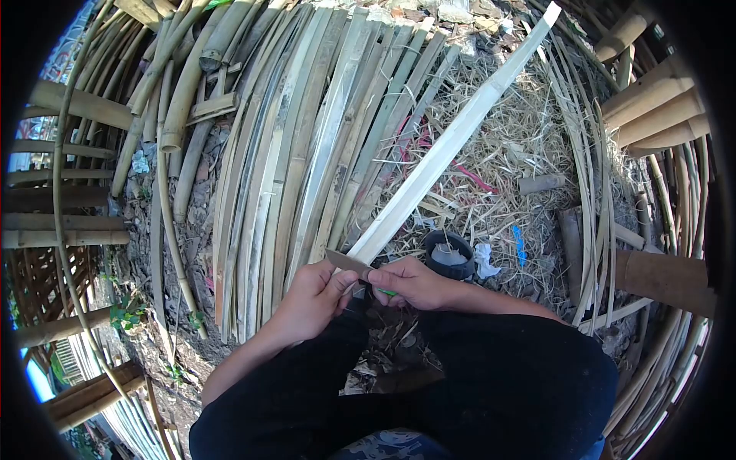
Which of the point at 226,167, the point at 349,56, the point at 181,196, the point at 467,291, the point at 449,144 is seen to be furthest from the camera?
the point at 181,196

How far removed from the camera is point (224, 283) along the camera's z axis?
52.5cm

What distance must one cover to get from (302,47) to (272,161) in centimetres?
32.5

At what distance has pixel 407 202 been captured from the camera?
10.70 inches

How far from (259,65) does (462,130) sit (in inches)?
21.48

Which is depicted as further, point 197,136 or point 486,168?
point 197,136

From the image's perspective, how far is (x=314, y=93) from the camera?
461 millimetres

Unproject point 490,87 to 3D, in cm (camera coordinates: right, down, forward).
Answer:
(17.2, -20.2, 24.2)

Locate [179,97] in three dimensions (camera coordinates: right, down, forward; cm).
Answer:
(-50.2, -37.6, 40.8)

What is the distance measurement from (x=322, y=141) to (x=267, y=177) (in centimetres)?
14.6

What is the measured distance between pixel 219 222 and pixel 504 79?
669mm

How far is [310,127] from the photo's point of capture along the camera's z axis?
1.551 feet

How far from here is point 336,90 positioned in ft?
1.460

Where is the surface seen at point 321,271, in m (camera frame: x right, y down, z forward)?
(-0.049, 0.041, 0.265)

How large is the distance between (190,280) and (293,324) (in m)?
0.644

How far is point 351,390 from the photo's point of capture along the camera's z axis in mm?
557

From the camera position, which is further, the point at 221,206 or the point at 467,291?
the point at 221,206

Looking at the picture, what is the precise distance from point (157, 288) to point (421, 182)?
1004 mm

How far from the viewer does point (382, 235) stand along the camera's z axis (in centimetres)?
27.9

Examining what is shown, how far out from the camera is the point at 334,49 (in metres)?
0.449

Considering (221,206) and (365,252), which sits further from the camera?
(221,206)

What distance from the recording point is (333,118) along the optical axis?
0.458m

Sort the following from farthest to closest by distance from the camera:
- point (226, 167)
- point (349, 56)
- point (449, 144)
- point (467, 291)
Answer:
point (226, 167)
point (349, 56)
point (467, 291)
point (449, 144)
